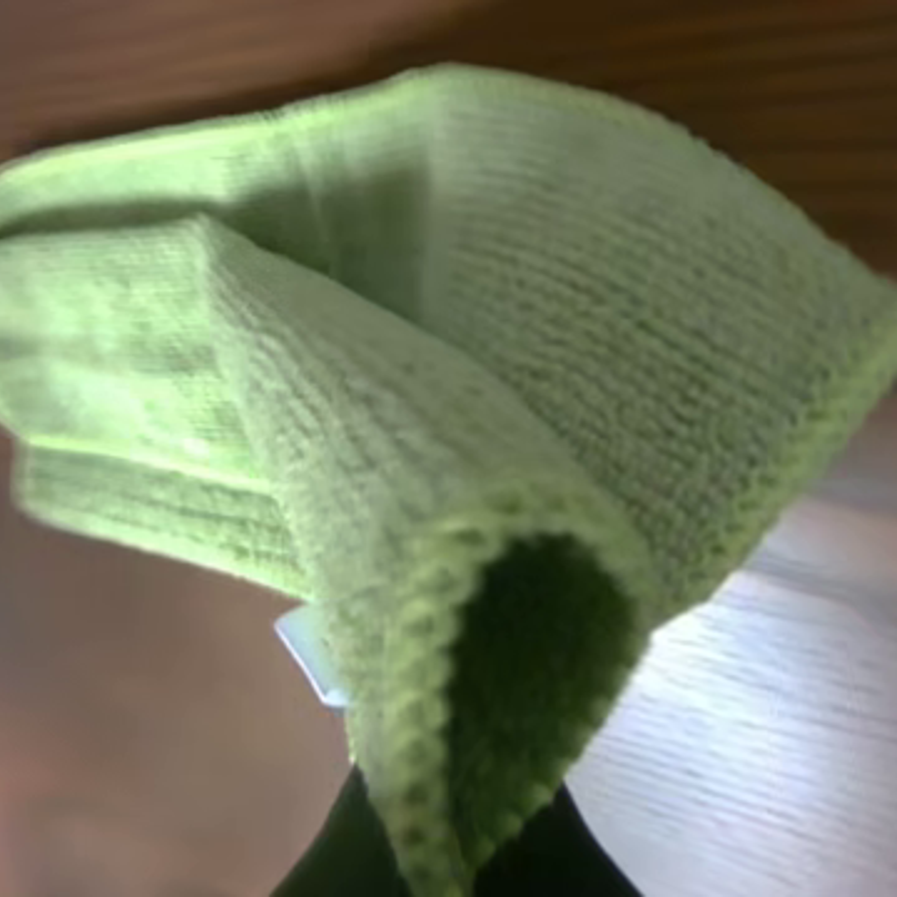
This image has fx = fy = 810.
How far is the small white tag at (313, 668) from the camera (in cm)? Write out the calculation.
Physical span ≈ 3.3 cm
Opposite edges: (291, 611), (327, 704)
Span in pixels = √((327 - 291)² + (704 - 611)²) = 100 px
Distance = focal length · physical span / span in pixels = 810 · 3.3 / 100 = 26.7 cm
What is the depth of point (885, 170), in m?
0.13
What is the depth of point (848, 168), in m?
0.14
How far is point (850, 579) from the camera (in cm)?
15.8
